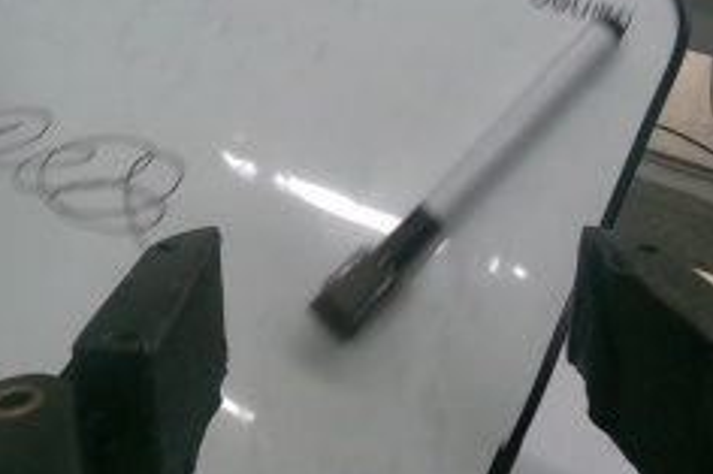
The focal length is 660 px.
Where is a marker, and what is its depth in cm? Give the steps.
Position in the image: (361, 282)
Opposite edges: (327, 321), (607, 20)
Size in pixels = sqrt((607 - 327)^2 + (321 - 20)^2) = 411 px
Actual size: about 12.3 cm
Distance = focal length * actual size / size in pixels = 660 * 12.3 / 411 = 19.8 cm
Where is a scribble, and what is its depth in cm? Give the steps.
Position in the image: (104, 179)
Opposite edges: (20, 188), (48, 111)
Size in pixels = sqrt((48 - 20)^2 + (188 - 111)^2) = 82 px
Actual size: about 3.1 cm
Distance = focal length * actual size / size in pixels = 660 * 3.1 / 82 = 25.0 cm
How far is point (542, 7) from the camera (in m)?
0.201
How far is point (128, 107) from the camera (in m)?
0.238
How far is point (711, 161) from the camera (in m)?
1.650
